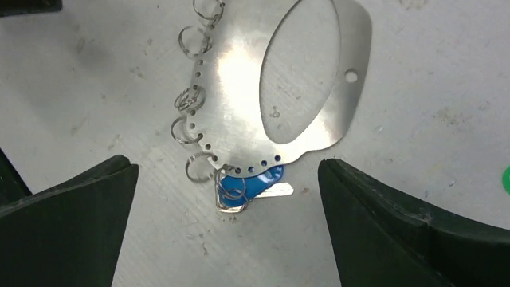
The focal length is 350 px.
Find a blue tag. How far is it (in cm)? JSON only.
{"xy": [261, 181], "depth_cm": 23.4}
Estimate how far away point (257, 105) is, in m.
0.247
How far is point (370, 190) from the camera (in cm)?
10.1
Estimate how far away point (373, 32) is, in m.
0.239
